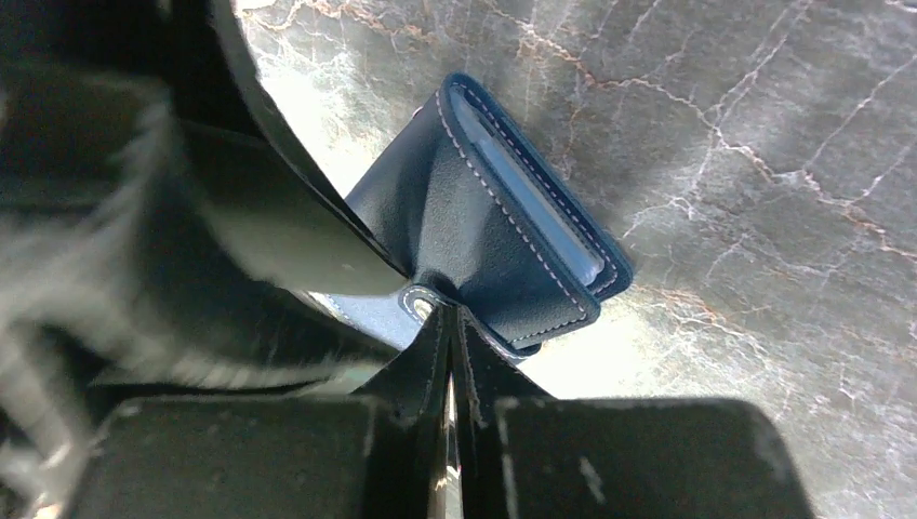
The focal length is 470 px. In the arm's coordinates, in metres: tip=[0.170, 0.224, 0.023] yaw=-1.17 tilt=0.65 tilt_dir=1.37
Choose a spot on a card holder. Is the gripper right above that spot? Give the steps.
Card holder: pixel (463, 202)
Going straight down, the gripper lands at: (481, 287)
Gap right in the picture ≈ 0.002 m
Gap up in the picture ≈ 0.038 m
Picture right, in the arm's axes = (cos(yaw), sin(yaw)) = (cos(-1.17), sin(-1.17)) = (0.390, -0.921)
Picture up, in the arm's axes = (-sin(yaw), cos(yaw)) = (0.921, 0.390)
Move = gap right × picture right + gap up × picture up = 0.002 × (0.390, -0.921) + 0.038 × (0.921, 0.390) = (0.036, 0.013) m
Target = tip + move = (0.170, 0.224) + (0.036, 0.013) = (0.206, 0.237) m
Length of the move = √(0.036² + 0.013²) = 0.038 m
Lined up (within 0.02 m)? 0.038 ≥ 0.02, so no
